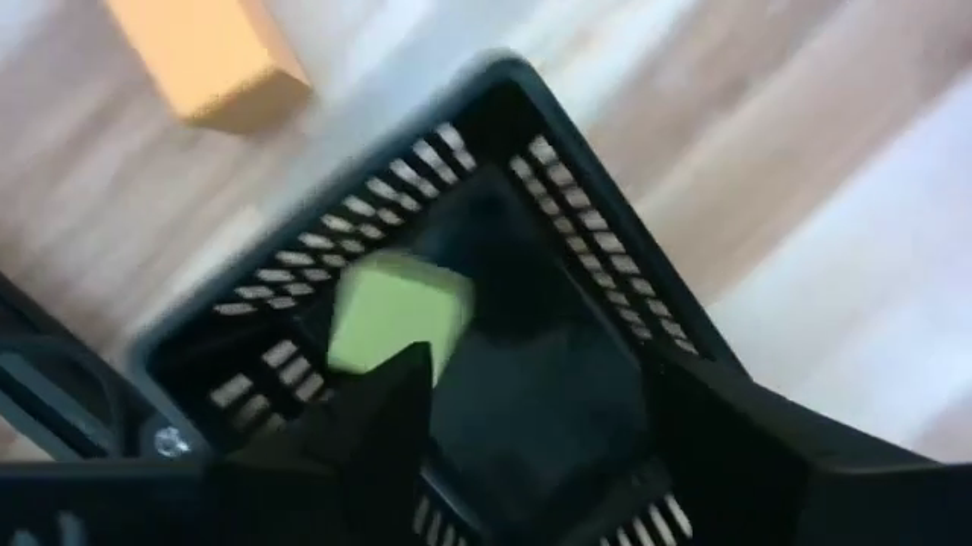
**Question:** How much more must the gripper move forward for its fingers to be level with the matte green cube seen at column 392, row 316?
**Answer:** 0.019 meters

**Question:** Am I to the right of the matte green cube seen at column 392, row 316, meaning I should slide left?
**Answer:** yes

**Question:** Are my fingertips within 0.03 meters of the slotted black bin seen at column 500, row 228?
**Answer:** no

